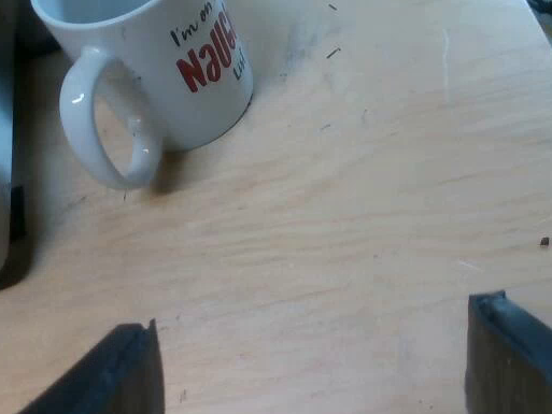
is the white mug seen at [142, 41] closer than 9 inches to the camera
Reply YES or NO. NO.
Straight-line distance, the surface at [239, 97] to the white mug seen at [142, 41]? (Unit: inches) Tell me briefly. 2.9 inches
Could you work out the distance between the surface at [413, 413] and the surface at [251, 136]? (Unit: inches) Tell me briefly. Somewhere around 6.5 inches.
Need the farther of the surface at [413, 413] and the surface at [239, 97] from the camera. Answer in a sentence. That's the surface at [239, 97].
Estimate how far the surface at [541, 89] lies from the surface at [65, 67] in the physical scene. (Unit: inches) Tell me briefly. Around 11.1 inches.
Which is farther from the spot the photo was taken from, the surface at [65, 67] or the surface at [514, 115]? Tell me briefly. the surface at [65, 67]
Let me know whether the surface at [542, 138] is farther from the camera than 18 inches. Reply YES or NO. NO.
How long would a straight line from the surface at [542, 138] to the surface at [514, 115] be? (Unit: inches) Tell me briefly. About 0.7 inches, straight-line.
